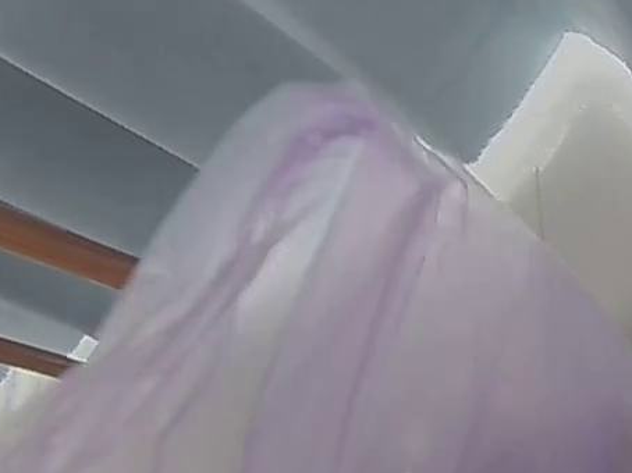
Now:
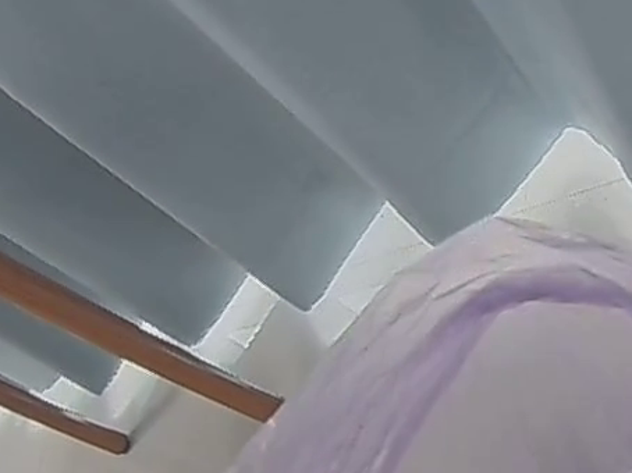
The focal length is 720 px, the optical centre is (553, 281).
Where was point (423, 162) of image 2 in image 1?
[435, 81]
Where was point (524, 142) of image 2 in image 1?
[528, 52]
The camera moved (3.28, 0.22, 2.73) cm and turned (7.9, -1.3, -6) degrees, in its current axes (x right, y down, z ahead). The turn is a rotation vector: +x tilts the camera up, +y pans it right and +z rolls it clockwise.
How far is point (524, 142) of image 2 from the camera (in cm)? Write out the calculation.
In image 1: (528, 52)
Lens distortion: small
With the camera's turn undone = (528, 52) rotated by (-7.9, 1.3, 6) degrees = (563, 157)
Parallax in x = 563 - 524 = 39 px
Pixels from centre = 563 - 553 = 10 px
Depth = (focal length * move right - pixels from centre * move ahead) / parallax = (720 * 3.28 - 10 * 2.73) / 39 = (2361.6 - 27.3) / 39 = 2334.3 / 39 = 59.9 cm
